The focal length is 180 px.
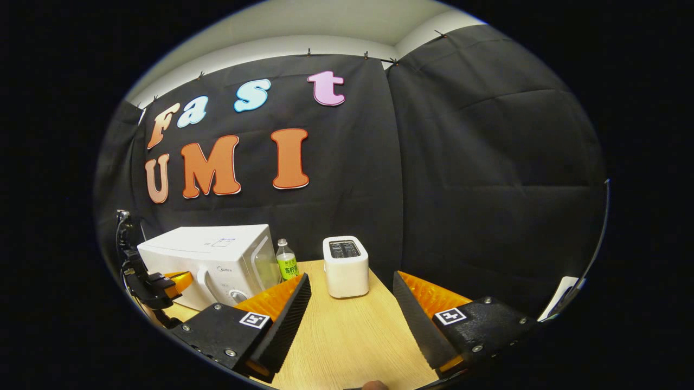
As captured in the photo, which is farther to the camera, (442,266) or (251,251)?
(442,266)

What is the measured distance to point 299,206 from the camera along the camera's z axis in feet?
2.529

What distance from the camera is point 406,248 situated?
0.920 m

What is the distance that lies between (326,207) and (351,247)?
32.7 centimetres

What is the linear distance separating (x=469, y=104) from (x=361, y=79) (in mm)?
643

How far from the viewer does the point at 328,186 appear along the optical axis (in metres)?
0.801

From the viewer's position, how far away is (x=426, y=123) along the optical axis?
74.0cm

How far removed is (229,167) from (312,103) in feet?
1.792

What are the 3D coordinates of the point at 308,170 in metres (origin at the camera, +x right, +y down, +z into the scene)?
(-0.185, -0.149, 0.772)

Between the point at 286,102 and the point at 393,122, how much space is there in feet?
1.942

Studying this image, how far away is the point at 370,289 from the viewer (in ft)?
1.597

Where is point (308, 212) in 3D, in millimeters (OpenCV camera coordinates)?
(-186, 68, 783)

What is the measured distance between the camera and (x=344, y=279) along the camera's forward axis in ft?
1.450

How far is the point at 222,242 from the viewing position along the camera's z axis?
1.148ft

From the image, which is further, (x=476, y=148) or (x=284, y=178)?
(x=284, y=178)

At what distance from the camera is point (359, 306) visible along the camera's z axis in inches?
15.94

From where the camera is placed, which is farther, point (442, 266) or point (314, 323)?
point (442, 266)
